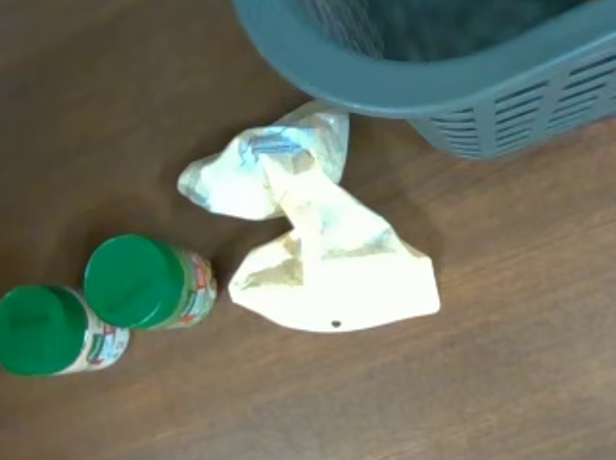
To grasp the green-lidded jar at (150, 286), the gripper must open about 61 millimetres.
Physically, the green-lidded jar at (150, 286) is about 96 millimetres in length.
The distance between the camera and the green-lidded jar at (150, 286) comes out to 430 millimetres.
